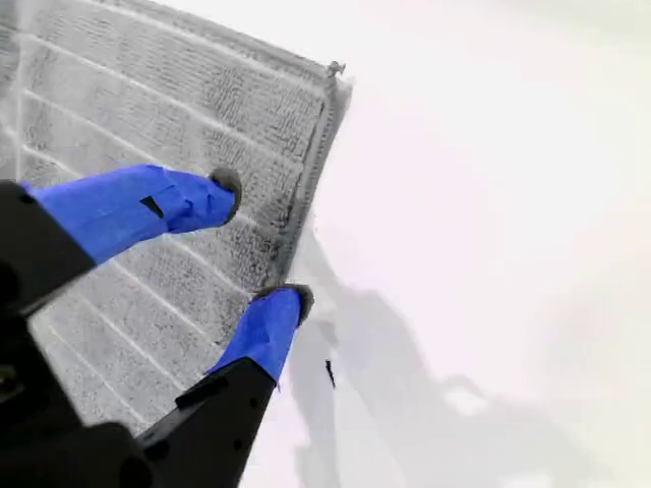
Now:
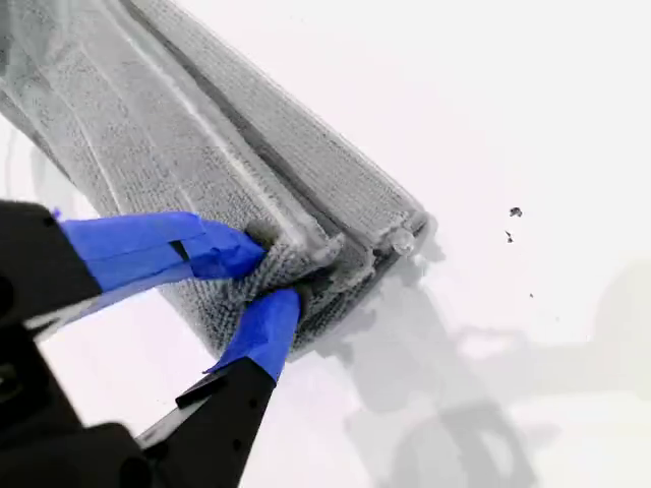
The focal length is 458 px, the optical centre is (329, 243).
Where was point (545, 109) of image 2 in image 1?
out of view
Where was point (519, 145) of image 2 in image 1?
out of view
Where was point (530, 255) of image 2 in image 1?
out of view
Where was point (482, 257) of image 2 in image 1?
out of view
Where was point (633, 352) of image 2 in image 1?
out of view
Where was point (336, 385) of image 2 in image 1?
out of view
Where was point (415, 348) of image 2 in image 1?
out of view
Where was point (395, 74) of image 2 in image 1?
hidden
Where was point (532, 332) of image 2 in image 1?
out of view
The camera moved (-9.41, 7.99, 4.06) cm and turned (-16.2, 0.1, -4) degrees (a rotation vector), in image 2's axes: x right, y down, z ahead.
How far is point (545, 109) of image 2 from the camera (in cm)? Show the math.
Match in image 1: out of view, so can't triangulate
Estimated depth ≈ 13.9 cm
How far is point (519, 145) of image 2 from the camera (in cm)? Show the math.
Match in image 1: out of view, so can't triangulate
Estimated depth ≈ 14.4 cm
